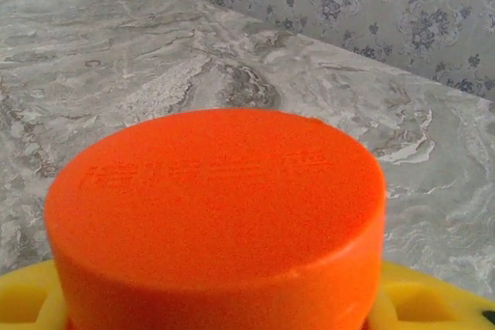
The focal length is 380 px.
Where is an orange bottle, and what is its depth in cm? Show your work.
Location: (216, 225)
Edges: (47, 234), (383, 234)
Size in pixels = 383 - 47 = 336 px
Real size ~ 4.9 cm
Distance from the camera = focal length * real size / size in pixels = 380 * 4.9 / 336 = 5.5 cm
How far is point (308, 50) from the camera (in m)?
0.41
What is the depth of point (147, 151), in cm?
7.0
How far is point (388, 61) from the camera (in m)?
0.48
